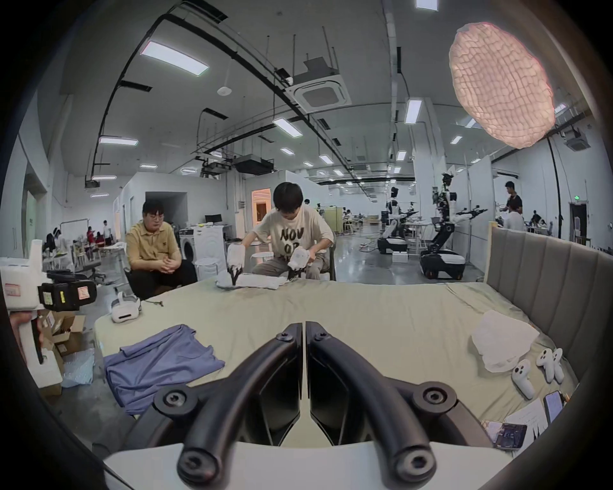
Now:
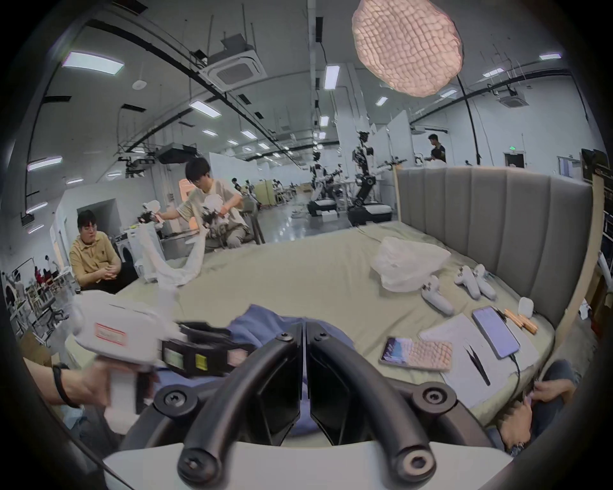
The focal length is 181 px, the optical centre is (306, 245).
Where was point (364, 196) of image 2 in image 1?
[440, 243]
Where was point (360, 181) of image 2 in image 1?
[439, 226]
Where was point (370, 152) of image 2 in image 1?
[453, 197]
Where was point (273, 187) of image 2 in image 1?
[343, 215]
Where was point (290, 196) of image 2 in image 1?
[357, 227]
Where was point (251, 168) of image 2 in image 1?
[323, 192]
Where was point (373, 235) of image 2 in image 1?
[462, 297]
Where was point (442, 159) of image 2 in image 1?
[519, 211]
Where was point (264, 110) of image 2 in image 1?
[342, 137]
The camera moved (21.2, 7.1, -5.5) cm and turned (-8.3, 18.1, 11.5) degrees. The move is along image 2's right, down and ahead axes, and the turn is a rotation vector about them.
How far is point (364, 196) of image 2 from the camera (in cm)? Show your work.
Match in image 1: (440, 243)
Lens distortion: too large to triangulate
Depth by eye ~ 270.5 cm
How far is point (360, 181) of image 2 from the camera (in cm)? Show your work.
Match in image 1: (439, 226)
Lens distortion: too large to triangulate
Depth by eye ~ 265.8 cm
